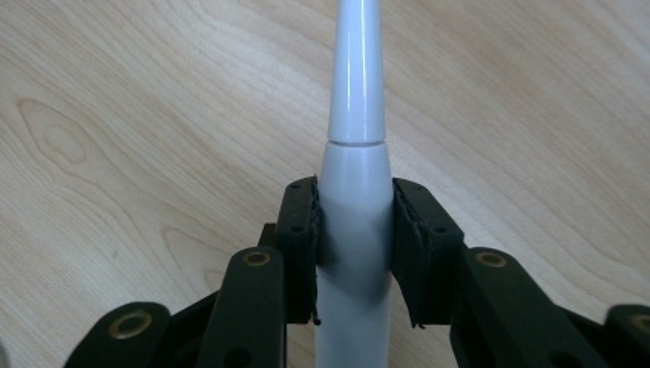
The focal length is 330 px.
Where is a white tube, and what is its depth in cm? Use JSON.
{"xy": [354, 181], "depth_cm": 8.4}
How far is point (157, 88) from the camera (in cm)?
16.2
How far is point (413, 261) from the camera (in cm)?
8.0
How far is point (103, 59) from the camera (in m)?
0.164
